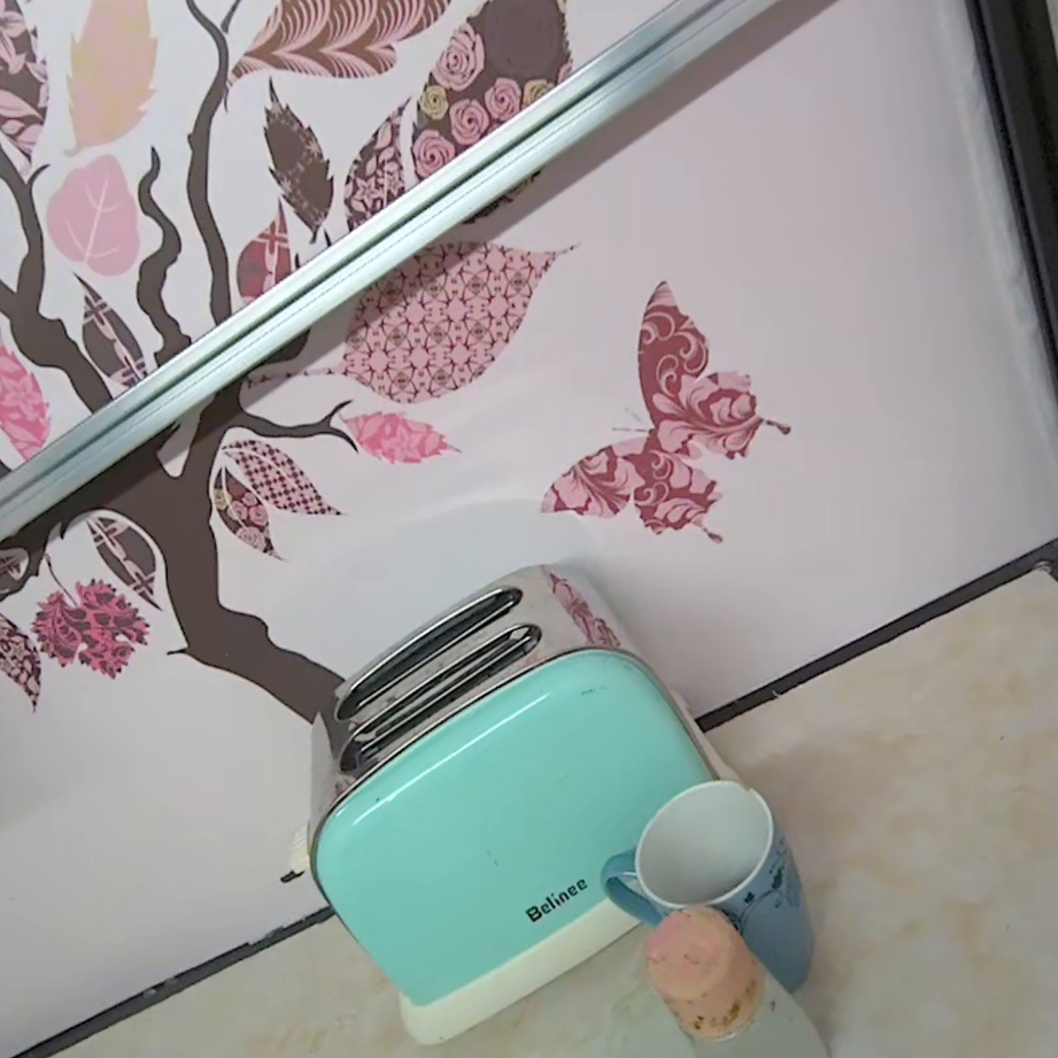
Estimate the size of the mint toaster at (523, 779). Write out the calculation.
Actual size ≈ 24.2 cm
Edges: (329, 902), (667, 690)
Apparent size = √((667 − 329)² + (902 − 690)²) = 399 px
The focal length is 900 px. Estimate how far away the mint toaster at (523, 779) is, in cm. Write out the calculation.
Distance from the camera = focal length × actual size / apparent size = 900 × 24.2 / 399 = 54.6 cm
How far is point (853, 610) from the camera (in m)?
0.737
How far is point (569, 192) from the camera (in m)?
0.584
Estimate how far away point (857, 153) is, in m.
0.581
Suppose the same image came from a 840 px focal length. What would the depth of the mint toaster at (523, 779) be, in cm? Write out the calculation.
Distance from the camera = focal length × actual size / apparent size = 840 × 24.2 / 399 = 50.9 cm
